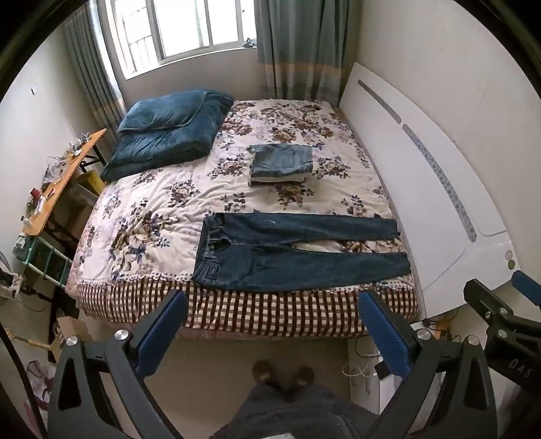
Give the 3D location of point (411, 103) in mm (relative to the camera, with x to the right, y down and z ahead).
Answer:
(708, -642, 735)

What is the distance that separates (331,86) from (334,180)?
1.148 metres

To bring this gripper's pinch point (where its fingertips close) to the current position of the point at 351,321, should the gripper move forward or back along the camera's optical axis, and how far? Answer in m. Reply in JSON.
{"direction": "forward", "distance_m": 0.506}

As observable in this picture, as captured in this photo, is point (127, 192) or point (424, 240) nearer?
point (424, 240)

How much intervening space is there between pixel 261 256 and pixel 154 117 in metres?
1.228

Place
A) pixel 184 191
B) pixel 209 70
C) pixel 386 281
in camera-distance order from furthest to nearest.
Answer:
pixel 209 70 → pixel 184 191 → pixel 386 281

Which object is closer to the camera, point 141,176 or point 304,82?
point 141,176

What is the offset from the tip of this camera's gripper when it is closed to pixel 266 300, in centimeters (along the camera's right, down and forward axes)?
(-2.5, 21.1, 55.3)

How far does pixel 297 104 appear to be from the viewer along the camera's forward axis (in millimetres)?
1475

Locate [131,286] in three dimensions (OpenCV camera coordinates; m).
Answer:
(-0.596, 0.243, 0.688)

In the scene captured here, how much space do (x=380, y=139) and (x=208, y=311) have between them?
1264 millimetres

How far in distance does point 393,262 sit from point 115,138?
2790 millimetres

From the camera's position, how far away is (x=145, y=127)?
110.7 centimetres

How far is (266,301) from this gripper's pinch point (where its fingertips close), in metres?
0.592

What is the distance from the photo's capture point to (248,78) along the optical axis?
1.530 meters

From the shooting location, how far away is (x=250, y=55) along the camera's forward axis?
133.6 cm

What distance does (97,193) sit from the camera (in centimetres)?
144.9

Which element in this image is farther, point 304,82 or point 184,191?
point 304,82

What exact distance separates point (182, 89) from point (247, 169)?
138.9cm

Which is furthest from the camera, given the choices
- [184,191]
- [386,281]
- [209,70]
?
[209,70]

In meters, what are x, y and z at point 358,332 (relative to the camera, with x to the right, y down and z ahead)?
(0.305, 0.375, 0.631)

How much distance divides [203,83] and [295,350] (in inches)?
88.85

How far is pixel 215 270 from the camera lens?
2.415ft

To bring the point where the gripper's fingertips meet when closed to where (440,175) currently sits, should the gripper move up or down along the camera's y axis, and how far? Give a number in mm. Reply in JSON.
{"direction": "up", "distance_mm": 257}

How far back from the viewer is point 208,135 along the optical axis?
3.708ft

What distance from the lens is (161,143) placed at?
3.554ft

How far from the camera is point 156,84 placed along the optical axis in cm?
143.5
